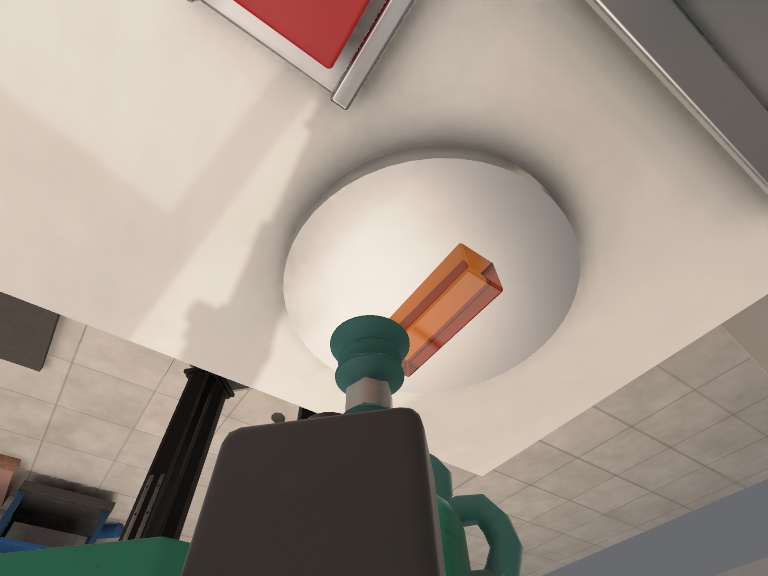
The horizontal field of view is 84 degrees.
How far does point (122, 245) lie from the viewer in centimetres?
27.1

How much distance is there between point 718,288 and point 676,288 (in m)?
0.03

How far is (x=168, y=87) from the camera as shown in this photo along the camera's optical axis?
0.21 meters

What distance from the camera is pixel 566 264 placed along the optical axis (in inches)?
10.44

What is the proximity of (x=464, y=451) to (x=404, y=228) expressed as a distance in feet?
0.89

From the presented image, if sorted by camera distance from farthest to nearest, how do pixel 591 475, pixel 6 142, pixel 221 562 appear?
pixel 591 475 > pixel 6 142 > pixel 221 562

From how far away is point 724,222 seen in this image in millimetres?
270

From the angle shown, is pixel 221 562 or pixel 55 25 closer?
pixel 221 562

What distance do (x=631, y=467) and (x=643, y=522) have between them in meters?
0.67

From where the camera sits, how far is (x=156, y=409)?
1.75m

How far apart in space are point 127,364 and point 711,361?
7.236 feet

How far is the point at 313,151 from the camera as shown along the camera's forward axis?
237 millimetres

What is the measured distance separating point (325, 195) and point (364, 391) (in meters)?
0.15

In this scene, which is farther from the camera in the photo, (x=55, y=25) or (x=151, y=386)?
(x=151, y=386)

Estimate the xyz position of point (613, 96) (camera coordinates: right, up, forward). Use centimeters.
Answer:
(11.9, 9.9, 22.2)

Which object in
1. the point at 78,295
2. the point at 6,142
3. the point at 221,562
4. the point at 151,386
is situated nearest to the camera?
the point at 221,562

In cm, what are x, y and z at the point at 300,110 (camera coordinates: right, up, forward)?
(-4.3, 9.2, 22.3)

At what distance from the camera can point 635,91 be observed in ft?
0.72

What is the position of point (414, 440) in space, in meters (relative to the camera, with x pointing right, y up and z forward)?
(0.004, -0.021, 0.060)

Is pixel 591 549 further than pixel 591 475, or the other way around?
pixel 591 549

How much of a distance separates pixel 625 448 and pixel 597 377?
6.615ft

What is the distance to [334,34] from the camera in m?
0.16

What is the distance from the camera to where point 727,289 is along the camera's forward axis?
304mm
